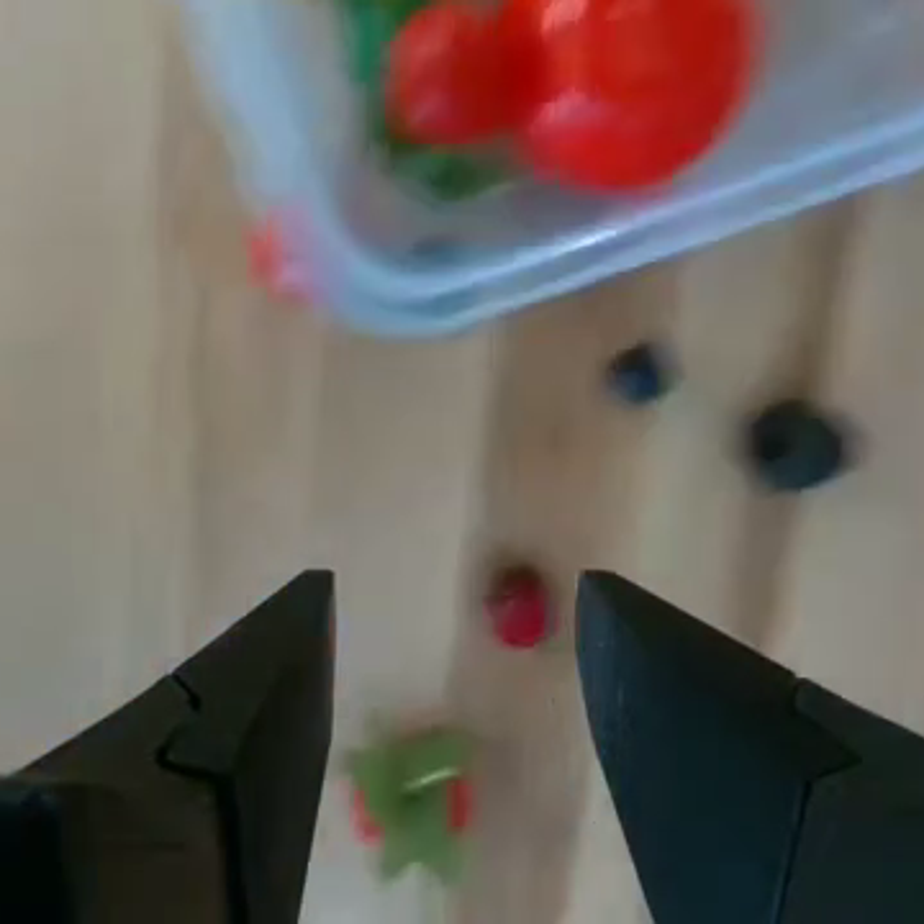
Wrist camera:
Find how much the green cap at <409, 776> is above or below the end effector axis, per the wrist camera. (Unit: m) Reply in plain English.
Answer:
You need 0.105 meters down.
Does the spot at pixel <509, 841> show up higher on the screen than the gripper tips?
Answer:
No.
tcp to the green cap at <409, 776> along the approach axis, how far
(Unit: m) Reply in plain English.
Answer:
Looks like 0.093 meters.
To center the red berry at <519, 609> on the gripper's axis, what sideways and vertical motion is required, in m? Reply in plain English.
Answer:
It's 0.021 meters to the right and 0.050 meters down.
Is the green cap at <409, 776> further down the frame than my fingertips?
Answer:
Yes.
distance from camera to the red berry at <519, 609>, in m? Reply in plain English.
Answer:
It's 0.212 meters away.
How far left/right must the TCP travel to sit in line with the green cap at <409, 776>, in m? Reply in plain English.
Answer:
It's 0.007 meters to the left.
